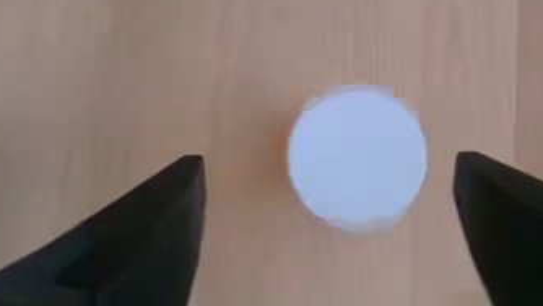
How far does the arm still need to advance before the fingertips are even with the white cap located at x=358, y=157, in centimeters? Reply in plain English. Depth-wise, along the approach, the white cap located at x=358, y=157 lies in front of the fingers by 5.6 cm.
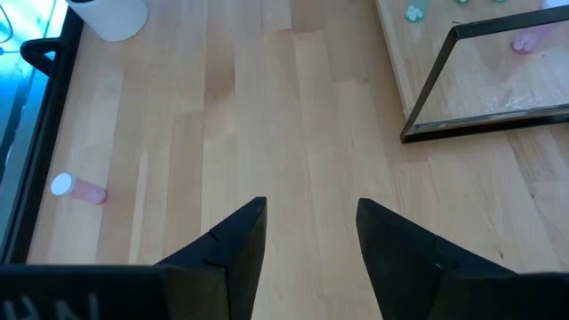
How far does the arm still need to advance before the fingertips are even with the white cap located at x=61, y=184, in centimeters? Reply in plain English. Depth-wise, along the approach, the white cap located at x=61, y=184 lies in front of the fingers by 20.9 cm.
